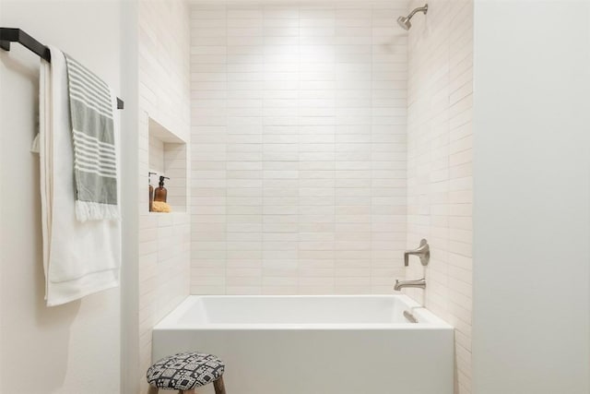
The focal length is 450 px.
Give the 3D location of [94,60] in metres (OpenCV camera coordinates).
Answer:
(-0.76, -0.52, 1.70)

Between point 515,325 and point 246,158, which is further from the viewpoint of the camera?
point 246,158

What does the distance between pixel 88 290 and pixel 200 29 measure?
2226 mm

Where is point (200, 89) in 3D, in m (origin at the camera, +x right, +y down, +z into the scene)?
(-0.65, -0.75, 3.11)

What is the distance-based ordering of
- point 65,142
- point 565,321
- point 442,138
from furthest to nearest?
point 442,138 → point 565,321 → point 65,142

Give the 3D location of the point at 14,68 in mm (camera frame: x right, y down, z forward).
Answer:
(-749, -342, 1196)

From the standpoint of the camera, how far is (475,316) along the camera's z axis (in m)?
2.01

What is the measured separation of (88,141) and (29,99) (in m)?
0.20

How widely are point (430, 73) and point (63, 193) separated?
82.1 inches

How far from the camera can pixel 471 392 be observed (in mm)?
2035

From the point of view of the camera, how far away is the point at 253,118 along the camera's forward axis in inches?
122

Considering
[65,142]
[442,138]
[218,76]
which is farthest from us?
[218,76]

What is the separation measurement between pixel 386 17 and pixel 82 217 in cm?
254

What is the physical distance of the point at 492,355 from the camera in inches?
79.4

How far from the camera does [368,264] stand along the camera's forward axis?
312 cm

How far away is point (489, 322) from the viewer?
2.01 m

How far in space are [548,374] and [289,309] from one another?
156cm

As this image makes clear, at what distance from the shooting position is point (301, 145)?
3.11 metres

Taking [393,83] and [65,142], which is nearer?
[65,142]

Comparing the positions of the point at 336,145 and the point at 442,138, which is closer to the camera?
the point at 442,138

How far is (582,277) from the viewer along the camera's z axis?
202 centimetres

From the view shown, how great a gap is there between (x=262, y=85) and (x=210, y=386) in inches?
76.3

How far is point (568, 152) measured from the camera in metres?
2.02
